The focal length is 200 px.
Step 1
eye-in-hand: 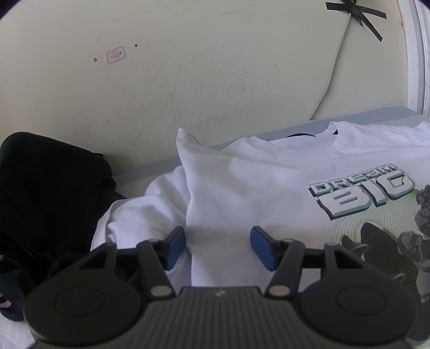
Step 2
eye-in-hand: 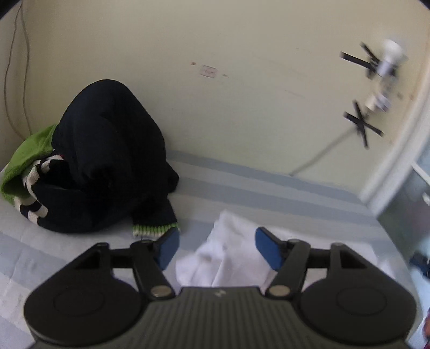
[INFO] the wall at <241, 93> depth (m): 0.452
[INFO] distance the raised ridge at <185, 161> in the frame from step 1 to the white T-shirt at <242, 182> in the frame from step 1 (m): 0.059
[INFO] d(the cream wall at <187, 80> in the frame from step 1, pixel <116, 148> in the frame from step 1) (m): 0.178
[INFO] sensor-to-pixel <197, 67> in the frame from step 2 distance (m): 0.404
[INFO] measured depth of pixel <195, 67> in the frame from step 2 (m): 0.403
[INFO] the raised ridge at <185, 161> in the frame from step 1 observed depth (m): 0.196
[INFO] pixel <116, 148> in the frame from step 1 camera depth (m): 0.340
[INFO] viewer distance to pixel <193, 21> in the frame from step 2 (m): 0.337
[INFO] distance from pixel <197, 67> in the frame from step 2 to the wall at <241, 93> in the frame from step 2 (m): 0.126
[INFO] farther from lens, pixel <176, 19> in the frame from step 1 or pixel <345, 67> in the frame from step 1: pixel <345, 67> in the frame from step 1
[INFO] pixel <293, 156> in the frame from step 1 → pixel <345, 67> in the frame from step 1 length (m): 0.302
